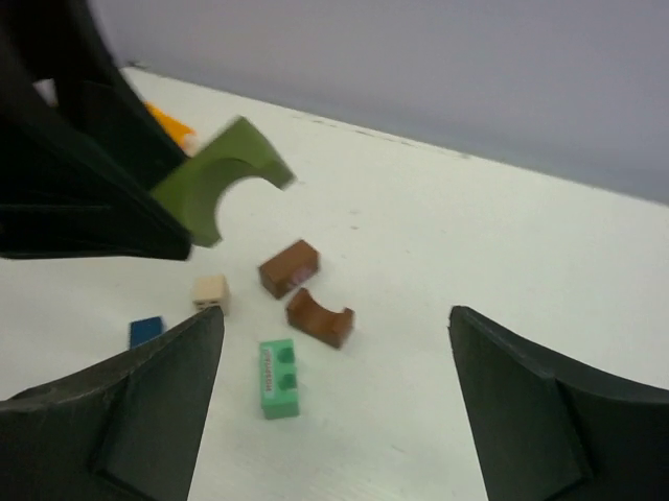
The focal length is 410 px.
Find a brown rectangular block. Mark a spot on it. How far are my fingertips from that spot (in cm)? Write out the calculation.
Where the fingertips would meet: pixel (339, 306), depth: about 14.9 cm
Brown rectangular block: pixel (294, 265), depth: about 42.1 cm
Ahead = object depth - fingertip depth = 42.1 - 14.9 = 27.2 cm
Right of the fingertips: about -4.8 cm
Down from the fingertips: about -0.9 cm
Distance = sqrt(ahead^2 + right^2 + down^2) = sqrt(27.2^2 + (-4.8)^2 + (-0.9)^2) = 27.6 cm
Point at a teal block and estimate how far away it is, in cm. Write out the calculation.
Location: (279, 401)
Edge pixels: (275, 341), (281, 417)
Apparent size = sqrt((281 - 275)^2 + (417 - 341)^2) = 76 px
True size: about 6.3 cm
Distance from the camera = focal length * true size / apparent size = 410 * 6.3 / 76 = 34.0 cm
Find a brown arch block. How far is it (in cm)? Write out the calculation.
Location: (330, 328)
Edge pixels: (290, 301), (349, 332)
Apparent size = sqrt((349 - 290)^2 + (332 - 301)^2) = 67 px
True size: about 6.2 cm
Distance from the camera = focal length * true size / apparent size = 410 * 6.2 / 67 = 37.9 cm
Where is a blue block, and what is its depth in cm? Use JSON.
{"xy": [144, 329], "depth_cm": 38.9}
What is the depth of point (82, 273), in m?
0.451
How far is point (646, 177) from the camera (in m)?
0.568
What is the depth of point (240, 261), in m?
0.461
